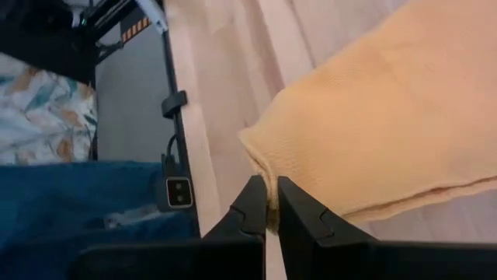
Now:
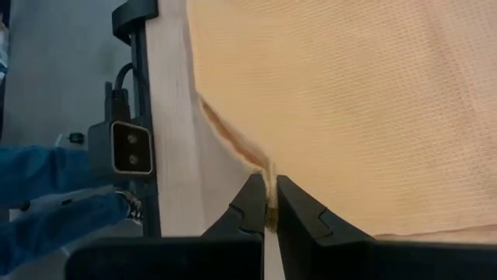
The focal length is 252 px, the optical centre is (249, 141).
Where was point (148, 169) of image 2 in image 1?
[190, 202]
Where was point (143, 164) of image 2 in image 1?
[186, 200]
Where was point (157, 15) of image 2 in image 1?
[186, 102]
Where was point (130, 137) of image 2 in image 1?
[177, 185]
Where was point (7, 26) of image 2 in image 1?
[94, 90]
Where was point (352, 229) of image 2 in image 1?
on the gripper
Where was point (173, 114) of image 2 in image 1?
[201, 166]
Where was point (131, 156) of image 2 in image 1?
[178, 197]
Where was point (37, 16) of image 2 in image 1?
[113, 78]
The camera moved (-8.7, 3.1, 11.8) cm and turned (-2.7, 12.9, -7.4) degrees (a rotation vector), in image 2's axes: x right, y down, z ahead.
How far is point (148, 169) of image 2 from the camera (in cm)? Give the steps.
Same point in image 1: (190, 202)
Lens distortion: small
With the camera's turn undone = (190, 202) rotated by (2.7, -12.9, 7.4) degrees = (119, 182)
Disparity in x = 119 − 148 = -29 px
Pixels from centre = 119 − 249 = -130 px
Depth = (focal length × move right − pixels from centre × move ahead) ÷ disparity = (252 × (-8.7) − (-130) × 11.8) ÷ (-29) = (-2192.4 − (-1534)) ÷ (-29) = -658.4 ÷ (-29) = 22.7 cm
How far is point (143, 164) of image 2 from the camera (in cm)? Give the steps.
Same point in image 1: (186, 200)
Lens distortion: small
With the camera's turn undone = (186, 200) rotated by (2.7, -12.9, 7.4) degrees = (115, 179)
Disparity in x = 115 − 143 = -28 px
Pixels from centre = 115 − 249 = -134 px
Depth = (focal length × move right − pixels from centre × move ahead) ÷ disparity = (252 × (-8.7) − (-134) × 11.8) ÷ (-28) = (-2192.4 − (-1581.2)) ÷ (-28) = -611.2 ÷ (-28) = 21.8 cm
